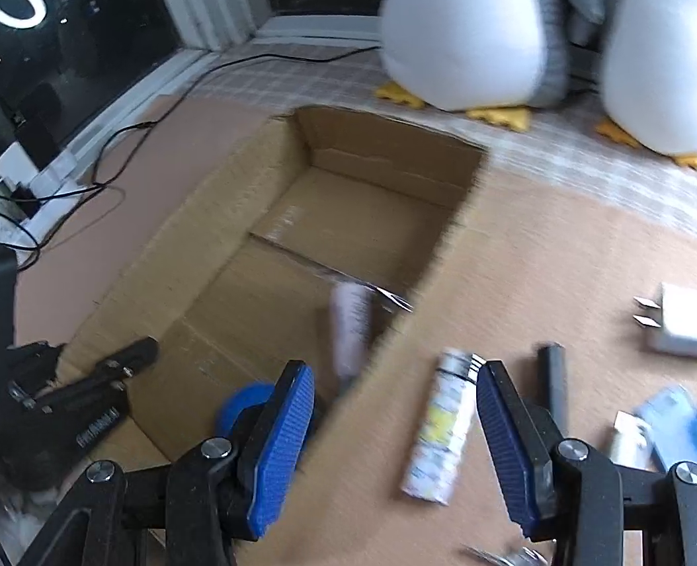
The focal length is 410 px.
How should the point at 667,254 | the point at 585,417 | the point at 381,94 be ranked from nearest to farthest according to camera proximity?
the point at 585,417, the point at 667,254, the point at 381,94

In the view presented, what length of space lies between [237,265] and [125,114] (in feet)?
1.30

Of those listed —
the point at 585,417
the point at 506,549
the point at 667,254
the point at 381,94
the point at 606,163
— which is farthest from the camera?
the point at 381,94

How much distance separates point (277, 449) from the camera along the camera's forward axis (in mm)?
82

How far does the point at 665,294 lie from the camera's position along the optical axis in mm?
182

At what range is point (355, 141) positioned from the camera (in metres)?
0.28

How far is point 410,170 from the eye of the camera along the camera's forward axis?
271 mm

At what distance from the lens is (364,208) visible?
0.947ft

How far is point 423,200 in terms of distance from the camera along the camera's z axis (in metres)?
0.28

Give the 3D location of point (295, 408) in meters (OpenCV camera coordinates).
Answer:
(-0.014, 0.031, 0.098)

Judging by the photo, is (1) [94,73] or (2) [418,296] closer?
(2) [418,296]

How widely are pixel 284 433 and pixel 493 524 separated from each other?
14.4 cm

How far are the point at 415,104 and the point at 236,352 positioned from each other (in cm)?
27.0

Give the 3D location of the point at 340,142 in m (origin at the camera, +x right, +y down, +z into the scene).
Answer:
(-0.008, -0.106, 0.296)

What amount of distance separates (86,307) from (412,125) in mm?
316

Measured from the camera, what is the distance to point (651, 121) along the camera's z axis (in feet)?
0.77

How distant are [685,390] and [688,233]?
0.13 metres

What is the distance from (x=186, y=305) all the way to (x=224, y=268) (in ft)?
0.13

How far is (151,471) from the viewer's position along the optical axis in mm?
77

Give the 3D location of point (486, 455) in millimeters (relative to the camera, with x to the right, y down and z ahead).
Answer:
(69, 90, 188)

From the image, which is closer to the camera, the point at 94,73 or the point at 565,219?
the point at 565,219

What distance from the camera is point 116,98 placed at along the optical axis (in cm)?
50.3

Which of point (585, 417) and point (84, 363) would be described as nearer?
point (585, 417)
